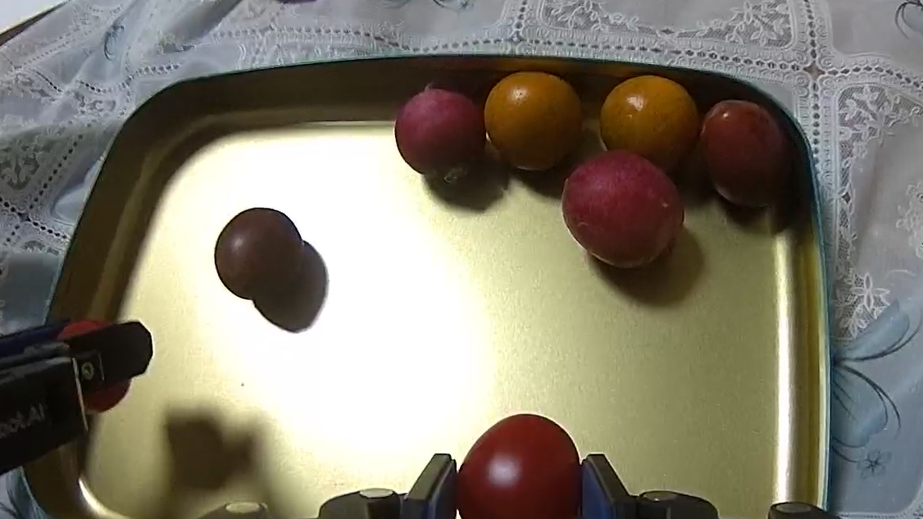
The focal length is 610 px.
1. In this image, is the red fruit seen at (621, 204) narrower than 6 centimetres? (yes/no)
Yes.
2. Work out how far the red fruit seen at (621, 204) is from the dark round fruit seen at (261, 249).
13.6 centimetres.
3. Tell me how far into the scene the red fruit seen at (621, 204) sits, measured from the camera.
19.9 centimetres.
